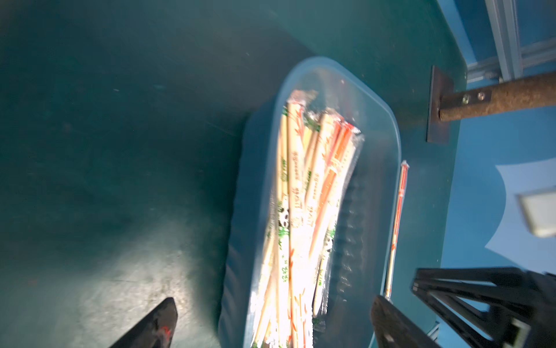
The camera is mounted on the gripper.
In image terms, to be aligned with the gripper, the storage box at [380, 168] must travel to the left.
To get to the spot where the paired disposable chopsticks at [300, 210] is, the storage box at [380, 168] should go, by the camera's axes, 0.088 meters left, 0.037 meters down and 0.027 meters back.
